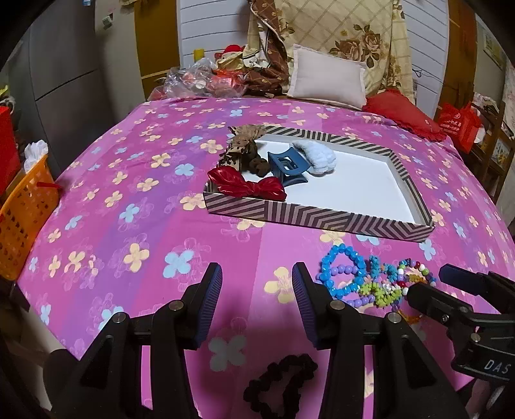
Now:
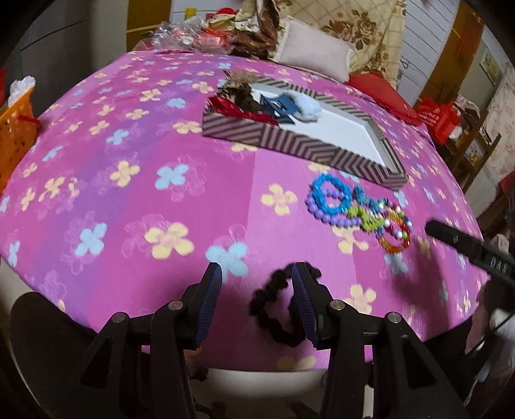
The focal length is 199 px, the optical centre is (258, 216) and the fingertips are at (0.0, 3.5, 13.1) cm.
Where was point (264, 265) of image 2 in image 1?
[262, 357]
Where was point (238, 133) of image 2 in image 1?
[241, 210]
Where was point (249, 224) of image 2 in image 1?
[250, 316]
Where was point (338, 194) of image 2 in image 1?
[351, 269]
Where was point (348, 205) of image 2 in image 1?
[361, 282]
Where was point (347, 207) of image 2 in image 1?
[360, 284]
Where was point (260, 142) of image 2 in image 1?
[266, 217]
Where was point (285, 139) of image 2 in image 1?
[291, 212]
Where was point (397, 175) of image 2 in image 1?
[421, 228]
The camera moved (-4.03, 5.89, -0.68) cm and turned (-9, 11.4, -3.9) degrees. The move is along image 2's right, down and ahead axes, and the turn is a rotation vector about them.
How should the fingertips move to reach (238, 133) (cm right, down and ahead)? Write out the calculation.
Match in image 1: (241, 210)
Lens distortion: too large to triangulate
Depth by eye ~ 24.0 cm
Right of the camera ~ -2.6 cm
Down from the camera ~ -10.7 cm
Offset = (right, down, depth) - fingertips = (-2.6, -10.7, 24.0) - (0.0, 3.5, 13.1) = (-2.6, -14.2, 10.9) cm
Between the fingers? no
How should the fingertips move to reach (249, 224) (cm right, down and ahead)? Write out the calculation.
Match in image 1: (250, 316)
Lens distortion: too large to triangulate
Depth by eye ~ 18.8 cm
Right of the camera = (x - centre x) * depth / focal length = (249 - 258) * 18.8 / 199 = -0.9 cm
Down from the camera = (y - centre y) * depth / focal length = (224 - 216) * 18.8 / 199 = 0.8 cm
Offset = (right, down, depth) - fingertips = (-0.9, 0.8, 18.8) - (0.0, 3.5, 13.1) = (-0.9, -2.7, 5.7) cm
Between the fingers? no
